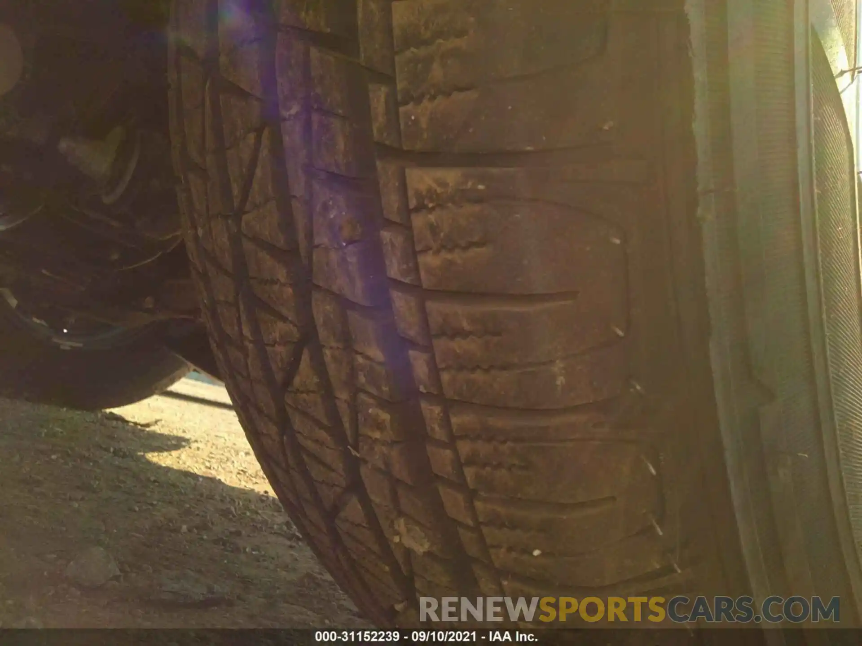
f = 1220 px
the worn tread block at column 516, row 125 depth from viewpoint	27.4 cm
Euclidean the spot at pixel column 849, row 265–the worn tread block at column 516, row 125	10.8 cm
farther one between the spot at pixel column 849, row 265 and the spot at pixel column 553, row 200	the spot at pixel column 849, row 265
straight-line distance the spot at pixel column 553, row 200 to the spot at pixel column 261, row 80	8.4 cm
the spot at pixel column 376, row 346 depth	30.3 cm
